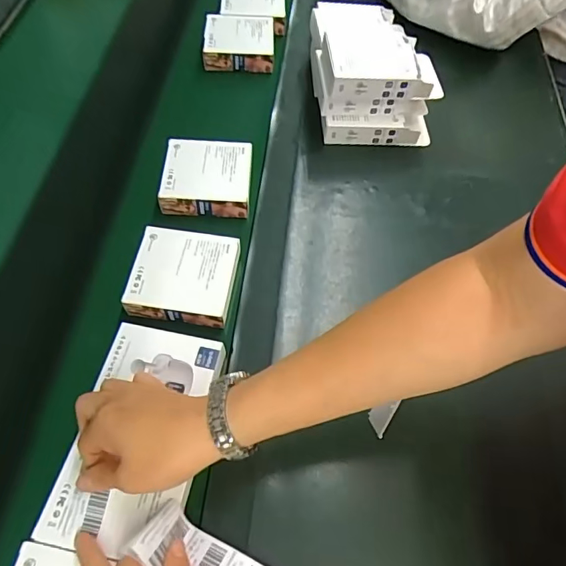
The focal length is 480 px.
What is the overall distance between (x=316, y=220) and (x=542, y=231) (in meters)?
0.291

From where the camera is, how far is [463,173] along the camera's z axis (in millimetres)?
586

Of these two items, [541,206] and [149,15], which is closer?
[541,206]

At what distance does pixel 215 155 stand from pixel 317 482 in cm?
36.9

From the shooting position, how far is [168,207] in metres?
0.521

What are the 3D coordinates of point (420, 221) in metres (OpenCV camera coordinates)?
(0.156, -0.070, 0.540)

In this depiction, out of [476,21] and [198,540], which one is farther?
[476,21]

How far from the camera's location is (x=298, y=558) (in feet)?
1.464

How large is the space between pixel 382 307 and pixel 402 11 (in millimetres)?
602

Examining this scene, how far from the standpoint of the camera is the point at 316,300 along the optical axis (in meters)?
0.481

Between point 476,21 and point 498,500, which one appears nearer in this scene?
point 498,500

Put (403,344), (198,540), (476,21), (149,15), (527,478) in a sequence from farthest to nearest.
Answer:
(149,15) > (476,21) > (527,478) > (198,540) > (403,344)

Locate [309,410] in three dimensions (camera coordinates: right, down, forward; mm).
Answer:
(17, 84, 315)

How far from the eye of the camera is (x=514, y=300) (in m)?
0.288

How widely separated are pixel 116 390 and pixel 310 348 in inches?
6.13

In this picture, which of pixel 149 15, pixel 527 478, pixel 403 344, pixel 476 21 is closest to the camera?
pixel 403 344

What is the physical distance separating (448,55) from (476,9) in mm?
72

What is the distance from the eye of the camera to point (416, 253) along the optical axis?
51.7 cm

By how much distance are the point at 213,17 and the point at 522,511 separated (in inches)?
27.79

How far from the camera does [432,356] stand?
0.305m

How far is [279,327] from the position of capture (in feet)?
1.513

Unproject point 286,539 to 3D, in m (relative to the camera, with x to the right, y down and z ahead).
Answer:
(0.004, 0.245, 0.456)

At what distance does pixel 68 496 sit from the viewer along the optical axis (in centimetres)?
35.3
